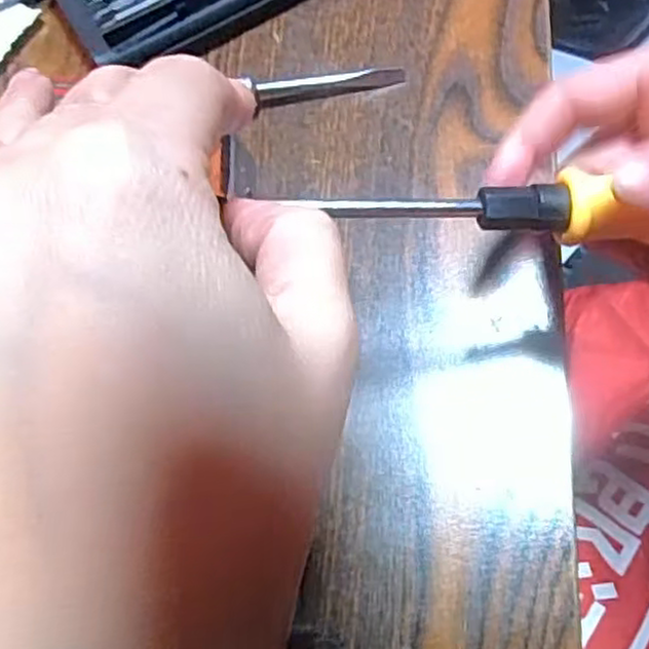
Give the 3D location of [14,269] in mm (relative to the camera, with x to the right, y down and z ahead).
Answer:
(-41, -8, 106)

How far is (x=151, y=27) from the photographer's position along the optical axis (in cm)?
30.1

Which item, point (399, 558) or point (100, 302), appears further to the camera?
point (399, 558)

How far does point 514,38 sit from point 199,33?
12.8 centimetres

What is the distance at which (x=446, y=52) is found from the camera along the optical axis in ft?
0.95

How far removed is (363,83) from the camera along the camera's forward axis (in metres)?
0.29

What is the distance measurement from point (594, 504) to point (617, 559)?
27 millimetres

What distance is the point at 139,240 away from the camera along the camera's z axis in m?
0.11

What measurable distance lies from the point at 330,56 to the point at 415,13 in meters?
0.04

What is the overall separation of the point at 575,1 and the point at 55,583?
1160 millimetres

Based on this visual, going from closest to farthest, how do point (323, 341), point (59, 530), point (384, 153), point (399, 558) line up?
point (59, 530), point (323, 341), point (399, 558), point (384, 153)

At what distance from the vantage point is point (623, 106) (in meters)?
0.20

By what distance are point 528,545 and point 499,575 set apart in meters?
0.01

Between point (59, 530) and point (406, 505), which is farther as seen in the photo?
point (406, 505)

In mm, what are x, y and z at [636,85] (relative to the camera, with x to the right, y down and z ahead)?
(91, -70, 199)

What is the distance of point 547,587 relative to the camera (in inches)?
8.47

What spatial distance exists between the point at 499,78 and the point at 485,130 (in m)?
0.03

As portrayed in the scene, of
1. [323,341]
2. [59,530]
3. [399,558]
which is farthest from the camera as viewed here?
[399,558]

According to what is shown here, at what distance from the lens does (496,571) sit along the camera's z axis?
0.720 feet

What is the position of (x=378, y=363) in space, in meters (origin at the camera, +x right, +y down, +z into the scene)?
(0.020, 0.013, 0.251)

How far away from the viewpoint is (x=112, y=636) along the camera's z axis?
0.10 meters

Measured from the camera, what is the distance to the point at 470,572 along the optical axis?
0.725 ft

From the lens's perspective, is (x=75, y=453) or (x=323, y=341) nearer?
(x=75, y=453)
